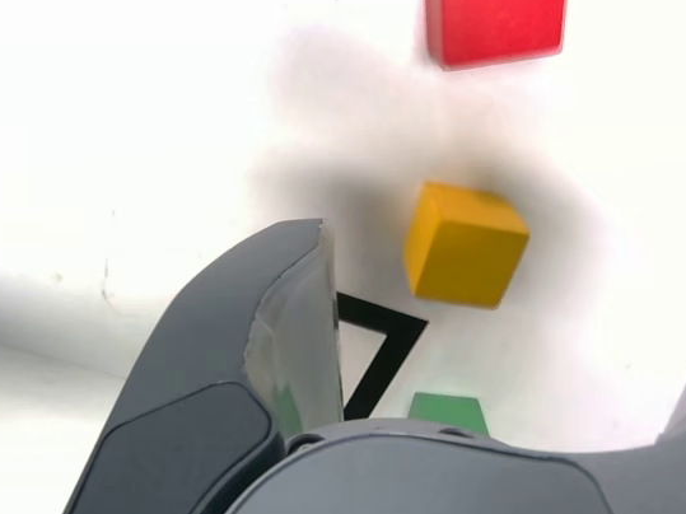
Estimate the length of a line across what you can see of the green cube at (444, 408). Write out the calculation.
Real size ≈ 4.4 cm
Edge pixels: (412, 401), (484, 418)
Apparent size = √((484 − 412)² + (418 − 401)²) = 74 px
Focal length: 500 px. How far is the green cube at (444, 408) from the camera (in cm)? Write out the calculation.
Distance = focal length × real size ÷ apparent size = 500 × 4.4 ÷ 74 = 29.7 cm
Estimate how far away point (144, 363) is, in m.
0.081
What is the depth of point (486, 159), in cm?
22.7
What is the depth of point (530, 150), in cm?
22.4
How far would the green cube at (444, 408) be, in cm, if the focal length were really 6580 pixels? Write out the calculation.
Distance = focal length × real size ÷ apparent size = 6580 × 4.4 ÷ 74 = 391.2 cm
